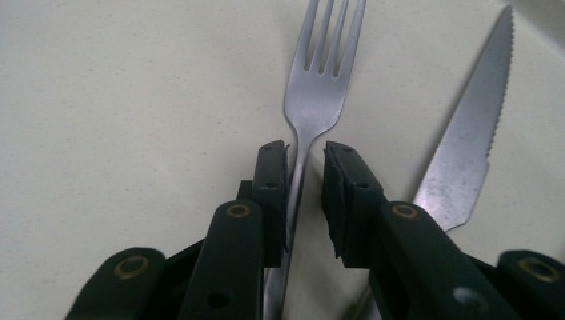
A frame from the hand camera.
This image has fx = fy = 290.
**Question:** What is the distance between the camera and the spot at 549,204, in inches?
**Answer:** Estimated at 4.3 inches.

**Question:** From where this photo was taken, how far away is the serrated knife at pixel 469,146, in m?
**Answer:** Depth: 0.112 meters.

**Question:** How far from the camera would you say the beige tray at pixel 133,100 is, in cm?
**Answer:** It's roughly 11.5 centimeters from the lens.

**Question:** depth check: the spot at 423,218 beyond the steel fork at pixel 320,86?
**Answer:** No.

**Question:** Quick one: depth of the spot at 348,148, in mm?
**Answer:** Approximately 91 millimeters.

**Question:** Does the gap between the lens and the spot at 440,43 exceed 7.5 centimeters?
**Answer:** Yes.

